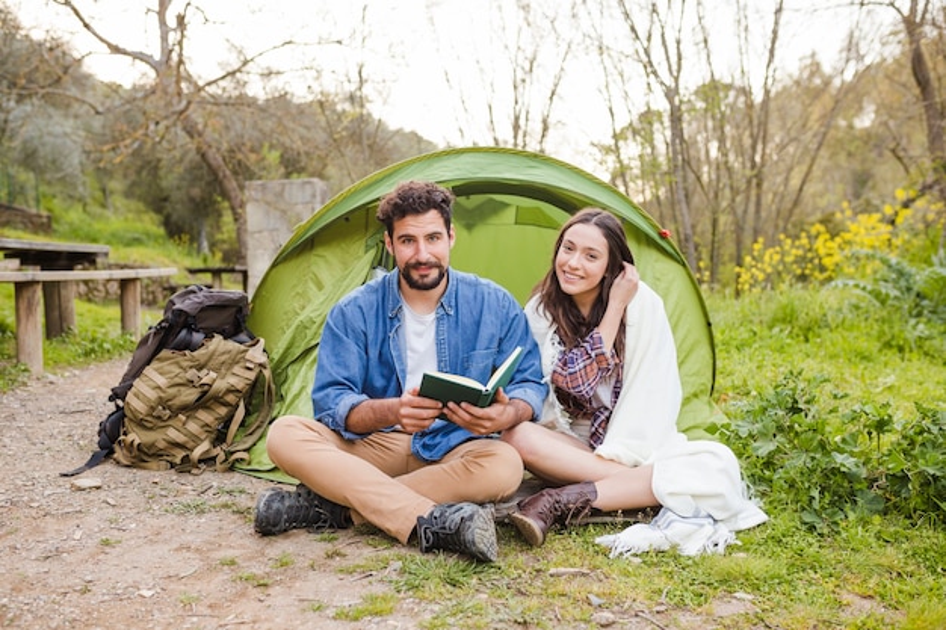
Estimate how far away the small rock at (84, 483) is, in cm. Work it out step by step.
Edge pixels: (71, 485), (102, 482)
Actual size ≈ 13.2 cm
Size in the image = √((102 - 71)² + (485 - 482)²) = 31 px
Focal length ≈ 760 px
Distance from the camera = focal length × actual size / size in the image = 760 × 13.2 / 31 = 323.6 cm
